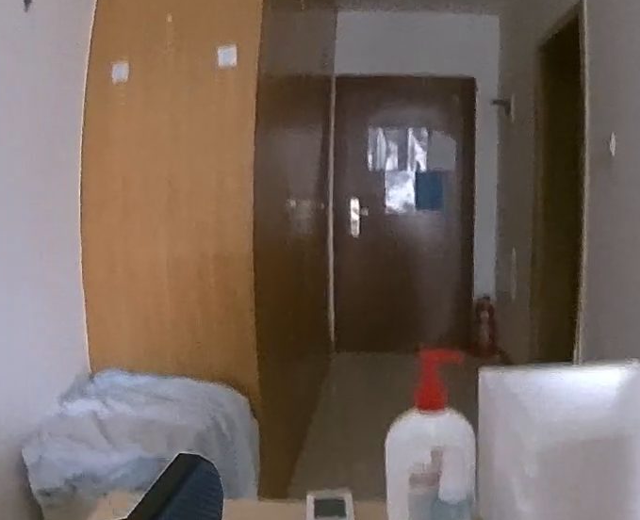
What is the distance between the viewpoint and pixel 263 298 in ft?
6.112

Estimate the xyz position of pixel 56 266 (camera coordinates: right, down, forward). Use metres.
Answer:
(-0.796, 0.009, 1.607)

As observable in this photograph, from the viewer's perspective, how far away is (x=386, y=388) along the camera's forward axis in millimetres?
3325

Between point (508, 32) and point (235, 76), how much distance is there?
103.14 inches

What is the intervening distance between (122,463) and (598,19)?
2276 millimetres

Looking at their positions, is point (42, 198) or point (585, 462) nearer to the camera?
point (585, 462)

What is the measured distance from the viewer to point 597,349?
209.1 centimetres

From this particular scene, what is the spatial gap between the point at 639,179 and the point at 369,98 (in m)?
2.592

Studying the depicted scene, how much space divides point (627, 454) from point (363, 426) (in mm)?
2468

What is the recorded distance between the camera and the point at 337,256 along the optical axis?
13.603ft

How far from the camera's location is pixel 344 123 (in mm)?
4086

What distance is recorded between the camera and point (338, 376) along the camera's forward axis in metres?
3.564

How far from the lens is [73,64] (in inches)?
63.89

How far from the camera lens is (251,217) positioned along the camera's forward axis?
5.577 ft

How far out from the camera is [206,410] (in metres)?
1.561

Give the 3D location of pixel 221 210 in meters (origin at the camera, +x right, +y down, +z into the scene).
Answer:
(-0.294, -0.145, 1.706)

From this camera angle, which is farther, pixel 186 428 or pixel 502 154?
pixel 502 154

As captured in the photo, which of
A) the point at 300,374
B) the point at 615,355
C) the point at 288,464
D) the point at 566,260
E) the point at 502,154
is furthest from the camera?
the point at 502,154

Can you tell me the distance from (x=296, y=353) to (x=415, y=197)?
6.431 feet

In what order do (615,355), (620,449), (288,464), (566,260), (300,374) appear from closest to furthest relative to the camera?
(620,449)
(615,355)
(288,464)
(300,374)
(566,260)

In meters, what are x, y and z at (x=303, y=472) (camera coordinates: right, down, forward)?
(-0.091, 0.854, 2.258)

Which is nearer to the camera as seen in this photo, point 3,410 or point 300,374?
point 3,410

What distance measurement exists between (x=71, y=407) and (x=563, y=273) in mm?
2432
